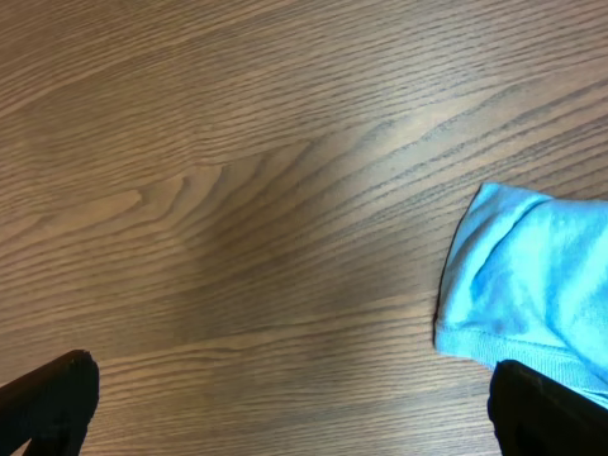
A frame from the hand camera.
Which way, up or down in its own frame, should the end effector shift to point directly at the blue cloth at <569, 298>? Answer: Down
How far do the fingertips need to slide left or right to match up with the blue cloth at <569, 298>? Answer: Right by 18.0 cm
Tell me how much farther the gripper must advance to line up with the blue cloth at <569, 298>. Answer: 15.1 cm
